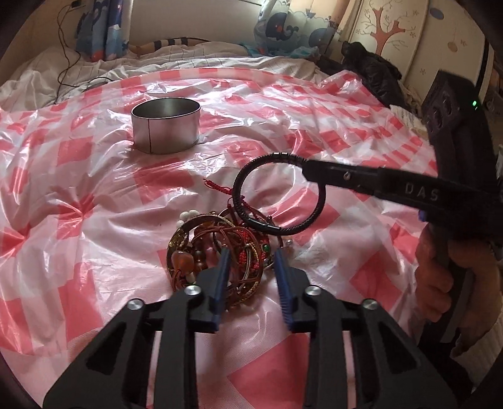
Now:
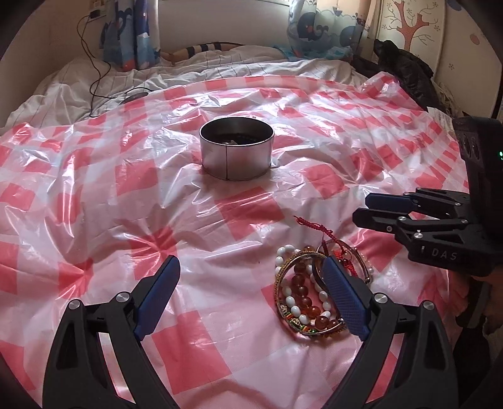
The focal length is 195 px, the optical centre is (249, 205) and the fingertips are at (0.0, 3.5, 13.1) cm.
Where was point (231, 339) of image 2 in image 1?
[112, 293]
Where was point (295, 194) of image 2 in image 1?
[210, 163]
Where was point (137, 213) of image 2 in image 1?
[69, 182]
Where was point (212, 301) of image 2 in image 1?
[106, 256]
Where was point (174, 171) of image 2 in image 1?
[107, 146]
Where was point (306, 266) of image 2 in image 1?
[210, 233]
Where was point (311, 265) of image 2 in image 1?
[215, 232]
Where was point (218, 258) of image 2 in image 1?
[121, 217]
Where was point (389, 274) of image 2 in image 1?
[312, 248]
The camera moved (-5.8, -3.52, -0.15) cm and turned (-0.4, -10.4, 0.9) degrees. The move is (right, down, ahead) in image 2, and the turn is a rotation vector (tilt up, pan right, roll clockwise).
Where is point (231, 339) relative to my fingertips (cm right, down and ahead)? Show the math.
Match in image 1: (112, 293)
Lens distortion: too large to triangulate
Depth by eye ≈ 11.2 cm
Right of the camera ≈ -1.3 cm
Down from the camera ≈ 9.5 cm
From the fingertips = (right, down, depth) - fingertips = (-1.3, 9.5, 11.2) - (0.0, 3.5, 13.1) = (-1.3, 6.0, -1.9) cm
Between the fingers? no
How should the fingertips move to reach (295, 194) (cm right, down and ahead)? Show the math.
Match in image 1: (210, 163)
Lens distortion: small
Corrected for the turn = (210, 163) rotated by (0.4, 10.4, -0.9) degrees = (245, 163)
Shift in x = 245 - 295 = -50 px
Pixels from centre = 245 - 249 = -4 px
Depth = (focal length * move right - pixels from centre * move ahead) / shift = (195 * (-5.8) - (-4) * (-0.15)) / (-50) = (-1131 - 0.6) / (-50) = -1131.6 / (-50) = 22.6 cm
Right of the camera ≈ 5.5 cm
Down from the camera ≈ -1.3 cm
From the fingertips = (right, down, depth) - fingertips = (5.5, -1.3, 22.6) - (0.0, 3.5, 13.1) = (5.5, -4.8, 9.5) cm
Between the fingers? no
